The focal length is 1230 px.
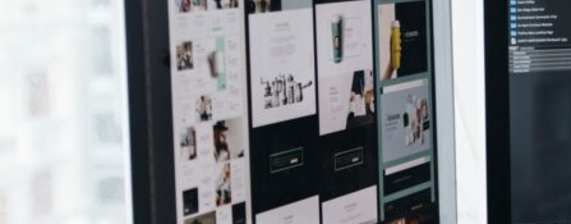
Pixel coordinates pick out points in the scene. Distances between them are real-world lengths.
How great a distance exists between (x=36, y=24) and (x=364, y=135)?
4.55 feet

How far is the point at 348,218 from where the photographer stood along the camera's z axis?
3.37 ft

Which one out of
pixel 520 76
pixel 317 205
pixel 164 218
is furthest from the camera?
pixel 520 76

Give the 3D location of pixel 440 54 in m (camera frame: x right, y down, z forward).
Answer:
(0.15, -0.05, 1.16)

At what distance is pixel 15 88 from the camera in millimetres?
2267

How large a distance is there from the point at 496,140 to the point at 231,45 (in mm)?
383

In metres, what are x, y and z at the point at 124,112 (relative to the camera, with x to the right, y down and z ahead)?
(-0.10, 0.00, 0.79)

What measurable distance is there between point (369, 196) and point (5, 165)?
1.30m

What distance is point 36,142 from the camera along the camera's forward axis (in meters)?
2.35

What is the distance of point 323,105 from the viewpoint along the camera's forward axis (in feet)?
3.24

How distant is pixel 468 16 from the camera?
6.51 feet

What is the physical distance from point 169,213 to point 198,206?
0.03 m

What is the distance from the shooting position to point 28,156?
2310mm

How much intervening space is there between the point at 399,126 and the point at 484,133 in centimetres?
11

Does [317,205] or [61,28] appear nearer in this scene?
[317,205]

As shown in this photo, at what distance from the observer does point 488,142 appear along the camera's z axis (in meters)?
1.16

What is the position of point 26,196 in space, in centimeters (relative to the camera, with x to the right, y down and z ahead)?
(-47, 15, 229)

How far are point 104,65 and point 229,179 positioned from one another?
1656mm

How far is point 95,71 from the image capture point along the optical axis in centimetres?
249

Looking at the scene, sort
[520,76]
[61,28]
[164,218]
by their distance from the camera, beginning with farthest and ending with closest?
1. [61,28]
2. [520,76]
3. [164,218]

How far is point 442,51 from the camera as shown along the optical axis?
1.16 m

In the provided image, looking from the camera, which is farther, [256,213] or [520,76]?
[520,76]

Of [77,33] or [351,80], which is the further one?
[77,33]
